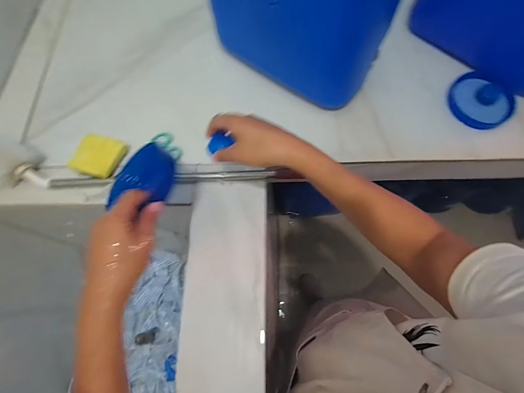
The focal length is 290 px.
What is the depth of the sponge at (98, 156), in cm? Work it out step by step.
Opposite edges: (108, 137), (85, 175)
Physical size ≈ 8.2 cm
Size in pixels = √((108 - 85)² + (175 - 137)²) = 44 px
Distance from the camera = focal length · physical size / size in pixels = 290 · 8.2 / 44 = 54.0 cm
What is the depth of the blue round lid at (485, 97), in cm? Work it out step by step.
Opposite edges: (450, 85), (510, 118)
Physical size ≈ 13.8 cm
Size in pixels = √((510 - 450)² + (118 - 85)²) = 68 px
Distance from the camera = focal length · physical size / size in pixels = 290 · 13.8 / 68 = 58.9 cm
